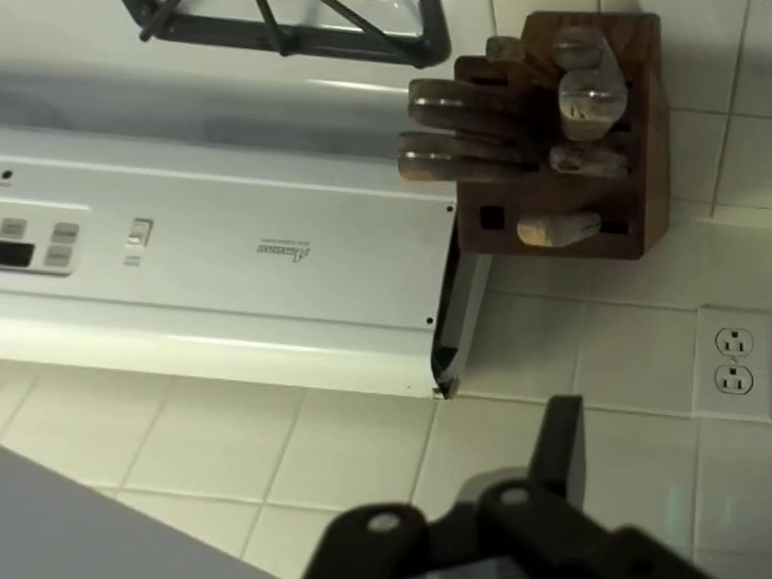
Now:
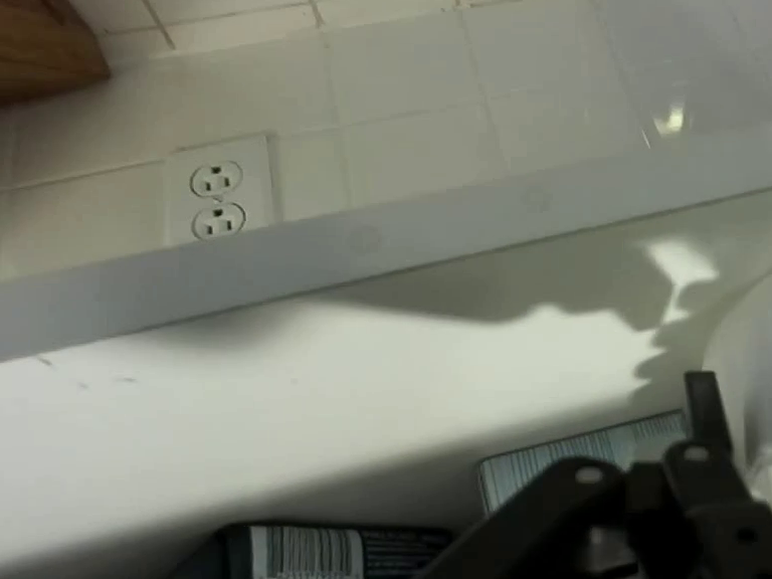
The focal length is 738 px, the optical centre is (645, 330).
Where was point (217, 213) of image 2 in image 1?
[732, 371]
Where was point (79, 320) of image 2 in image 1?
out of view
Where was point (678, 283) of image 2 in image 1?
out of view
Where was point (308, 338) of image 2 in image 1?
out of view
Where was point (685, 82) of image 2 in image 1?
out of view
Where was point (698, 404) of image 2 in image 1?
on the gripper
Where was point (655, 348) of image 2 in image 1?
out of view
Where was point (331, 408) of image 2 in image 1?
out of view
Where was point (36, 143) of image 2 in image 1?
[609, 267]
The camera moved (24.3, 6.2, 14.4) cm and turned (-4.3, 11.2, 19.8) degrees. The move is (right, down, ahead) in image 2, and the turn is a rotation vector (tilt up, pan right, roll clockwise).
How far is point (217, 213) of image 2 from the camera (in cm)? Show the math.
In image 1: (732, 371)
Lens distortion: small
With the camera's turn undone = (732, 371) rotated by (4.3, -11.2, -19.8) degrees = (589, 309)
Parallax in x = 589 − 217 = 372 px
Pixels from centre = 589 − 645 = -56 px
Depth = (focal length × move right − pixels from centre × move ahead) / parallax = (738 × 24.3 − (-56) × 14.4) / 372 = (17933.4 − (-806.4)) / 372 = 18739.8 / 372 = 50.4 cm
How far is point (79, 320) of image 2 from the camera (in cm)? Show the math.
In image 1: out of view, so can't triangulate
Depth ≈ 14.1 cm
